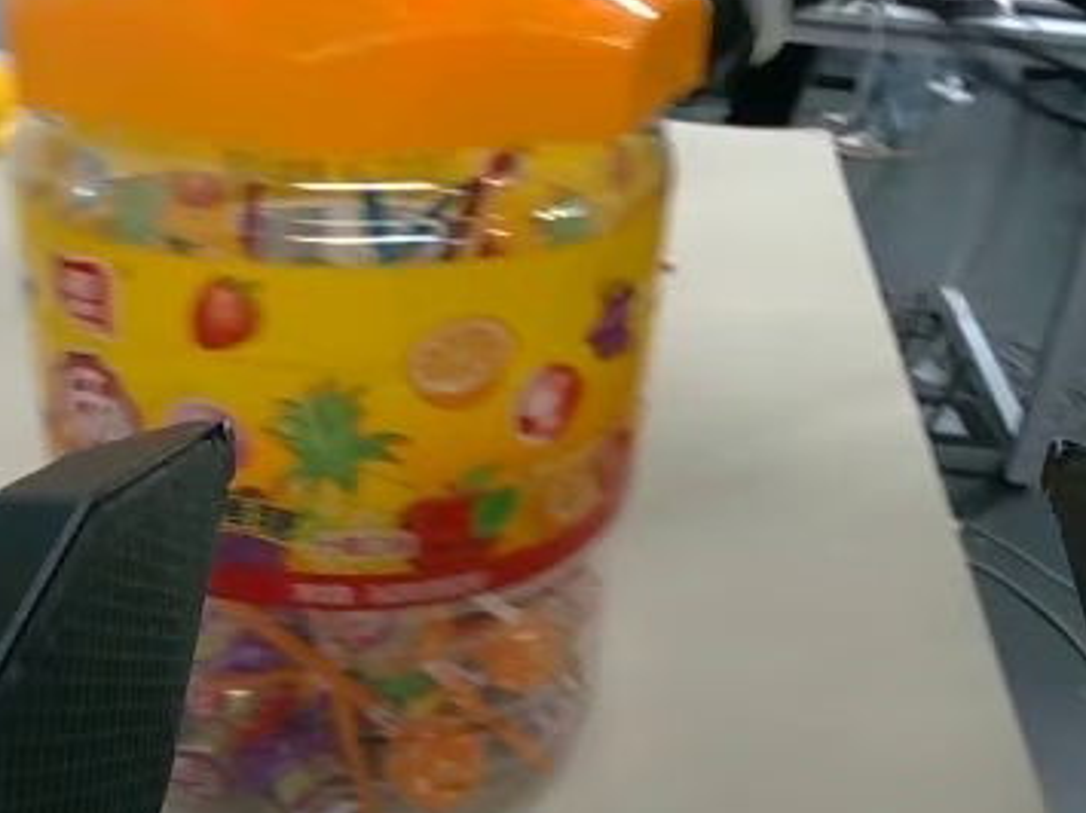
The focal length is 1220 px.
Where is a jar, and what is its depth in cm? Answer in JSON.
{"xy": [344, 334], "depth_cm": 20.4}
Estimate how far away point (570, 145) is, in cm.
19.9
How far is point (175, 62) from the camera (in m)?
0.19
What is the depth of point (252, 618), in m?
0.24
